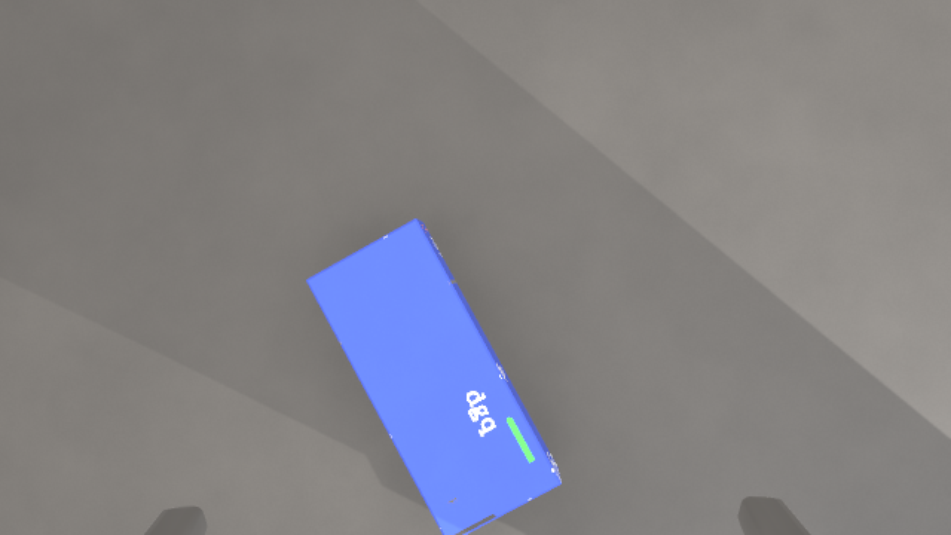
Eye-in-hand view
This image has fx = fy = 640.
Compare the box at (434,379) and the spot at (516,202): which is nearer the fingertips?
box at (434,379)
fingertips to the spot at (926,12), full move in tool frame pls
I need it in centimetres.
right by 16.9, up by 5.8, forward by 17.4
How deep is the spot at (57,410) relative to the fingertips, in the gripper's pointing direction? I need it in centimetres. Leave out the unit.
12.4
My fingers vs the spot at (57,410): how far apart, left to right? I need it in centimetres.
left by 16.4
